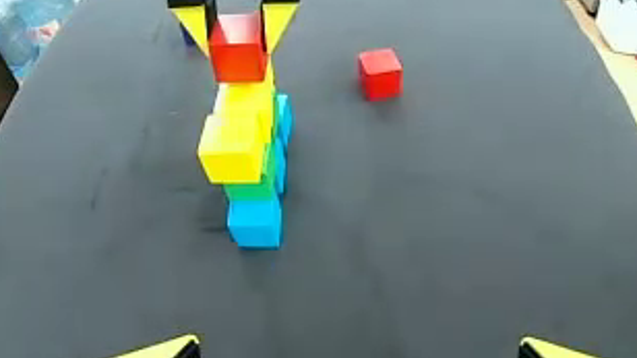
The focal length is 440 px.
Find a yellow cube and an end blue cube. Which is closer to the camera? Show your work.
Yellow cube: pixel (228, 143), depth ≈ 23.8 cm
End blue cube: pixel (251, 218), depth ≈ 27.6 cm
Comparison: 23.8 < 27.6
Closer: yellow cube
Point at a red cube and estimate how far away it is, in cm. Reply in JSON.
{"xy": [238, 52], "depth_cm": 24.0}
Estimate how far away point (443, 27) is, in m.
0.441
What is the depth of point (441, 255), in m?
0.293
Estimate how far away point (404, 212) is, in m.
0.313
